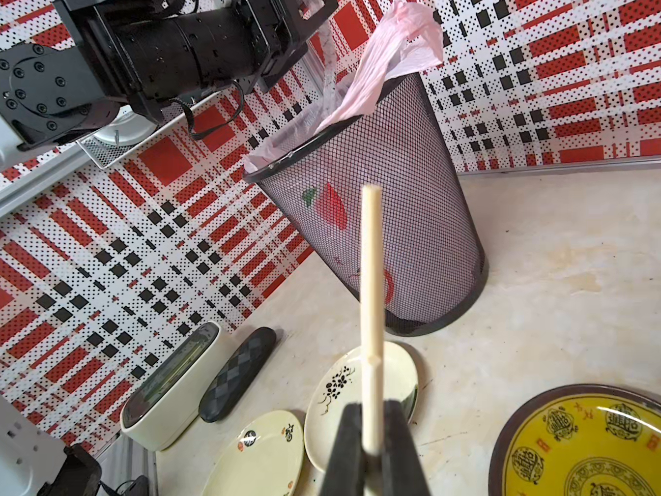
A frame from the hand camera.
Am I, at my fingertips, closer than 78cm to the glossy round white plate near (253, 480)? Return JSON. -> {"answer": true}
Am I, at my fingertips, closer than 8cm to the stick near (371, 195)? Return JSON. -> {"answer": true}
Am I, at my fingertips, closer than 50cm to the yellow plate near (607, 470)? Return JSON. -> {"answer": true}
